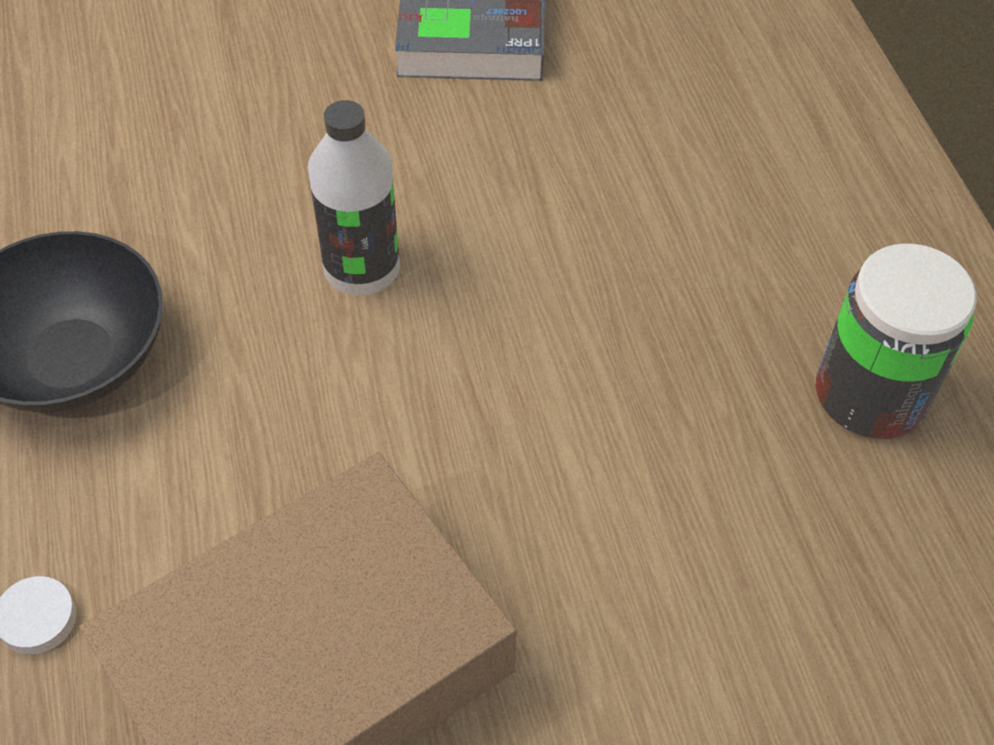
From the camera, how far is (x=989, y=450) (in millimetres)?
1022

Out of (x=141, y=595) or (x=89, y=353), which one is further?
(x=89, y=353)

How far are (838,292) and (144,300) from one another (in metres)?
0.570

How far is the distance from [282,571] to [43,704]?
0.626ft

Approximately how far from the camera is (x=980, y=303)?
1.104m

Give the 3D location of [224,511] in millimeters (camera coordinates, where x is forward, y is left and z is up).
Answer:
(985, 202, -103)

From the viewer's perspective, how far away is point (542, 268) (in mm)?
1120

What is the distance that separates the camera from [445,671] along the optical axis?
84.0 cm

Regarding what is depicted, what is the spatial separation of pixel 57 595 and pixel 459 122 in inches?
21.78

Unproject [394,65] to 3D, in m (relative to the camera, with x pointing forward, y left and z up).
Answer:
(1.259, 0.097, 0.292)

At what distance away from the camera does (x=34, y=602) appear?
3.041 ft

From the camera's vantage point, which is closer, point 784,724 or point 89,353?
point 784,724

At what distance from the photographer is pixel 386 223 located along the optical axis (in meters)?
1.047

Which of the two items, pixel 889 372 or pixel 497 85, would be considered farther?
pixel 497 85

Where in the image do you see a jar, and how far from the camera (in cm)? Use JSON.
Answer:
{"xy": [895, 340], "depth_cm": 92.9}

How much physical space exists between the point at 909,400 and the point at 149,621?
1.838 ft

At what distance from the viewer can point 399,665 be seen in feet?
2.763

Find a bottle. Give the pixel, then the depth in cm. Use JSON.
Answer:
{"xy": [354, 204], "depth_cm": 100.9}

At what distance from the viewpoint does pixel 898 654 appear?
0.926 m
